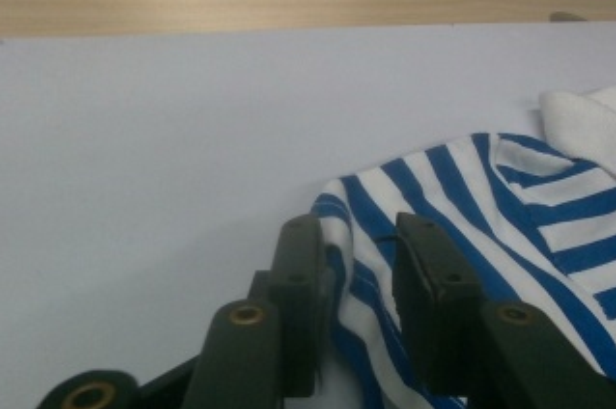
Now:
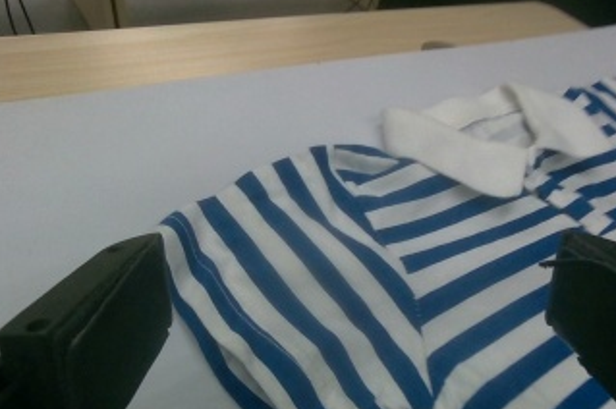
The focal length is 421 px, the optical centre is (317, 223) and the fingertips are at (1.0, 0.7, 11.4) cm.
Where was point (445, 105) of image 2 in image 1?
[610, 93]
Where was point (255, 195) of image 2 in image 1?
[410, 192]
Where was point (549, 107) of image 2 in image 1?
out of view
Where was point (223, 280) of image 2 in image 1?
[384, 301]
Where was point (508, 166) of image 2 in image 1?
out of view
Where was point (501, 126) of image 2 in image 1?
out of view
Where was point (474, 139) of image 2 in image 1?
out of view
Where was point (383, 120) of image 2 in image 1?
[542, 105]
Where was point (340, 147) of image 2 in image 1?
[506, 137]
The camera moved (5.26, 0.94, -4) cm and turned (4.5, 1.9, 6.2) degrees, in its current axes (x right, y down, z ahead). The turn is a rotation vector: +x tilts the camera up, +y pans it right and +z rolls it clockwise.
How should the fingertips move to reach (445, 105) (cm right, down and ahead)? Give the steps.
Same point in image 1: (610, 93)
Lens distortion: small
Without the rotation = (610, 93) rotated by (-4.5, -1.9, -6.2) degrees = (570, 102)
Shift in x = 570 - 445 = 125 px
Pixels from centre = 570 - 317 = 253 px
Depth = (focal length · move right - pixels from centre · move ahead) / shift = (421 · 5.26 - 253 · (-4)) / 125 = (2214.46 - (-1012)) / 125 = 3226.46 / 125 = 25.8 cm
Right of the camera = (x - centre x) · depth / focal length = (445 - 317) · 25.8 / 421 = 7.8 cm
Down from the camera = (y - centre y) · depth / focal length = (105 - 223) · 25.8 / 421 = -7.2 cm
Offset = (right, down, depth) - fingertips = (7.8, -7.2, 25.8) - (1.0, 0.7, 11.4) = (6.8, -7.9, 14.4) cm
Between the fingers? no
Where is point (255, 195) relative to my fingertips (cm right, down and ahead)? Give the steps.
Same point in image 1: (410, 192)
Lens distortion: small
Without the rotation = (410, 192) rotated by (-4.5, -1.9, -6.2) degrees = (393, 216)
Shift in x = 393 - 255 = 138 px
Pixels from centre = 393 - 317 = 76 px
Depth = (focal length · move right - pixels from centre · move ahead) / shift = (421 · 5.26 - 76 · (-4)) / 138 = (2214.46 - (-304)) / 138 = 2518.46 / 138 = 18.2 cm
Right of the camera = (x - centre x) · depth / focal length = (255 - 317) · 18.2 / 421 = -2.7 cm
Down from the camera = (y - centre y) · depth / focal length = (195 - 223) · 18.2 / 421 = -1.2 cm
Offset = (right, down, depth) - fingertips = (-2.7, -1.2, 18.2) - (1.0, 0.7, 11.4) = (-3.7, -1.9, 6.8) cm
Between the fingers? no
